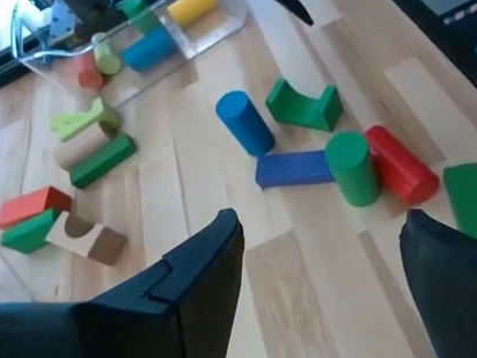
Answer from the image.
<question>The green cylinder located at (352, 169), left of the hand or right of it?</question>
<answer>right</answer>
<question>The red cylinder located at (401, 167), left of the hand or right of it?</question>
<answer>right</answer>
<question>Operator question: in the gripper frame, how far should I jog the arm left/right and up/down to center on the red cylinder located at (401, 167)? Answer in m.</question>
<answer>right: 0.070 m, then down: 0.036 m</answer>
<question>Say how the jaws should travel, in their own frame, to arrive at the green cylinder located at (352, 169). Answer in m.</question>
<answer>right: 0.032 m, then down: 0.030 m, then forward: 0.130 m</answer>
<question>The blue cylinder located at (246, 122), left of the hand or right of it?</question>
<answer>left</answer>
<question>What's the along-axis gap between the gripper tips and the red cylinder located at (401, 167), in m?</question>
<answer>roughly 0.151 m</answer>
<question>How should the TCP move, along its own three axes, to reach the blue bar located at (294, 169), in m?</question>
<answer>left: 0.004 m, then down: 0.054 m, then forward: 0.192 m</answer>
